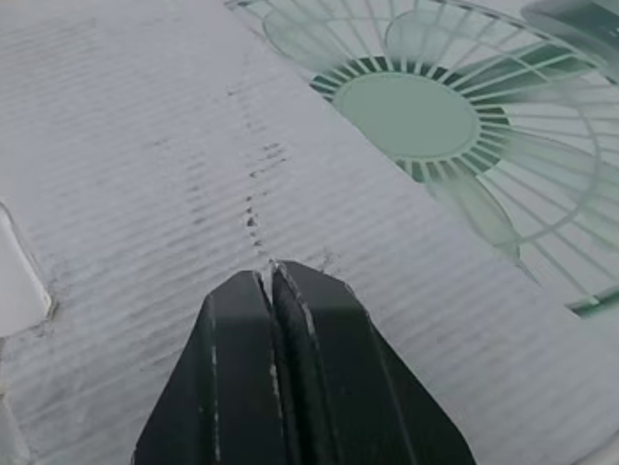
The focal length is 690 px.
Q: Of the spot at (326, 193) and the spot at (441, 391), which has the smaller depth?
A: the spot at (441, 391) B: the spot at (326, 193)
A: A
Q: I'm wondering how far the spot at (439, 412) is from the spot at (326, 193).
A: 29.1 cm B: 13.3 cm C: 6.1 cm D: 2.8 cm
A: C
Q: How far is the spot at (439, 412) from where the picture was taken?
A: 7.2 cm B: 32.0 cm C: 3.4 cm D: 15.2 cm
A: A
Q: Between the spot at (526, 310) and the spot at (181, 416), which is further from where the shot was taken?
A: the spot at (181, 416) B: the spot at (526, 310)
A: B
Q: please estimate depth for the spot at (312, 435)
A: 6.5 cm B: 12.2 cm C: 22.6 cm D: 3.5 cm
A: A
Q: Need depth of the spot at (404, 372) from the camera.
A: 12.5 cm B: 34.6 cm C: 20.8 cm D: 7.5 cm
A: D
